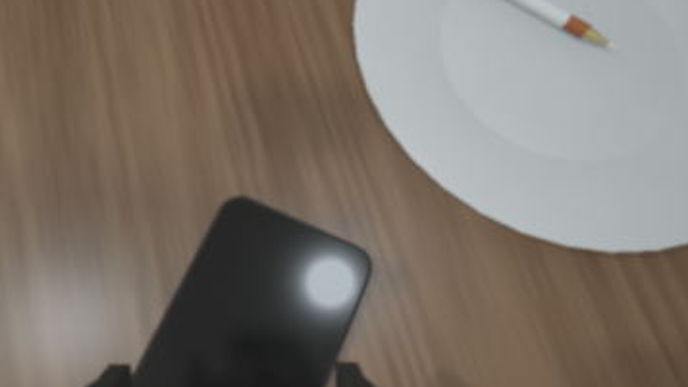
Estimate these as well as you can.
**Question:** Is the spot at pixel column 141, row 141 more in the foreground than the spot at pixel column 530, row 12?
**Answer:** yep

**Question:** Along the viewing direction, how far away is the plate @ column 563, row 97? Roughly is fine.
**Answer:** 25 cm

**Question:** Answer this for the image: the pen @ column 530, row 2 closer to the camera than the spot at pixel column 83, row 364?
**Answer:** nope

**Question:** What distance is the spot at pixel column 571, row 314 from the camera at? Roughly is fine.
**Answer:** 22 cm

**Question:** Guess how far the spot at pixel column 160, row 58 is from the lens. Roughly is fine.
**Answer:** 22 cm

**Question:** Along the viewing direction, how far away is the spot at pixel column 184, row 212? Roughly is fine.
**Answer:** 20 cm

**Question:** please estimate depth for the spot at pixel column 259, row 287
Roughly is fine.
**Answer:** 19 cm

